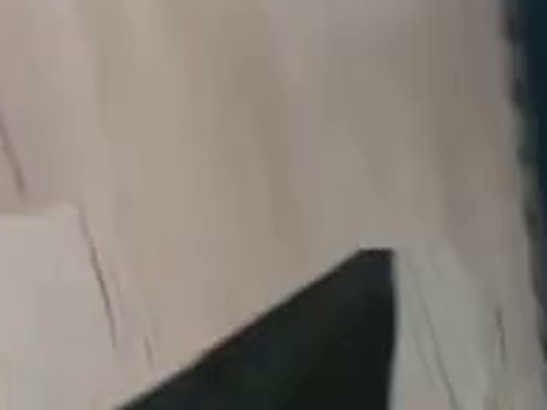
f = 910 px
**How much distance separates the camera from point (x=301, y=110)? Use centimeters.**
22.5 centimeters

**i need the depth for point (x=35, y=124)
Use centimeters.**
23.9 centimeters

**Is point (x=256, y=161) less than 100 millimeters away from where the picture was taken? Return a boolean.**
False

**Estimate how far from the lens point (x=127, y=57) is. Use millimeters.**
230 millimeters

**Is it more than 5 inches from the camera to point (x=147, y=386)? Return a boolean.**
True

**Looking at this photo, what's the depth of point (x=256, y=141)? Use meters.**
0.230 meters

